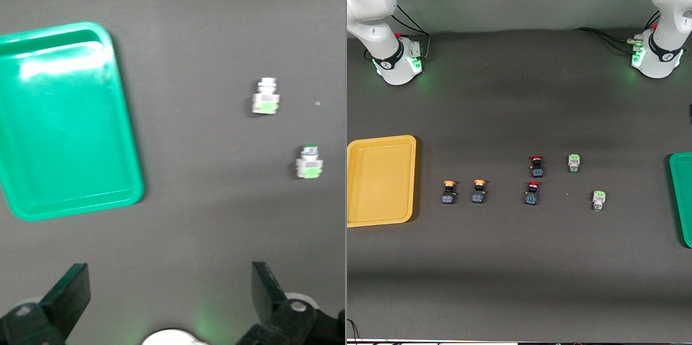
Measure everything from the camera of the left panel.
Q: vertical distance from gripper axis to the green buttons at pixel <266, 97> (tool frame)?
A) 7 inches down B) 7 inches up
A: B)
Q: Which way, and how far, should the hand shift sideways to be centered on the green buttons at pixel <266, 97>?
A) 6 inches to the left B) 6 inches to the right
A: B)
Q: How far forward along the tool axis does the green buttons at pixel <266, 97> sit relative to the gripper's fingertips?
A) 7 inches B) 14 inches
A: B)
